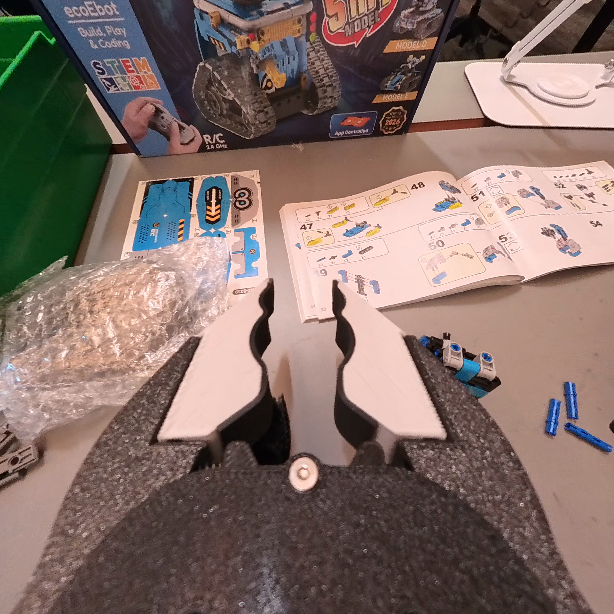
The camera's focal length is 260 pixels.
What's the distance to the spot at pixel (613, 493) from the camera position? Estimated at 151 mm.
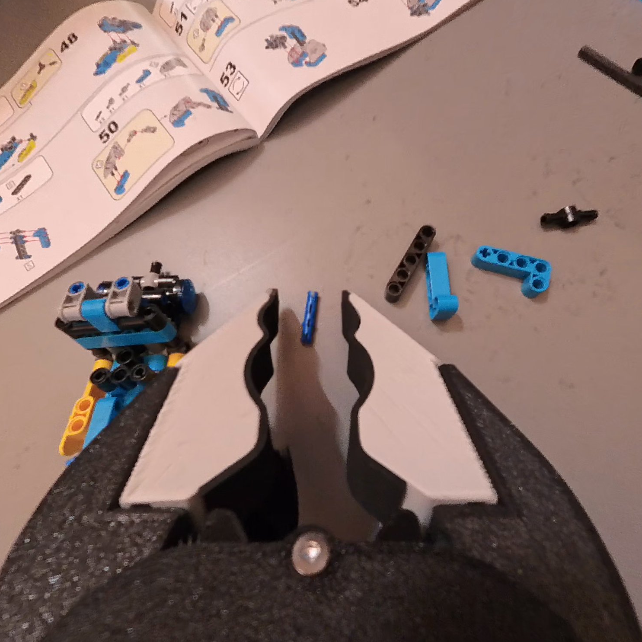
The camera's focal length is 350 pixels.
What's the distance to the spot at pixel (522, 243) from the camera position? Estimated at 166 mm.
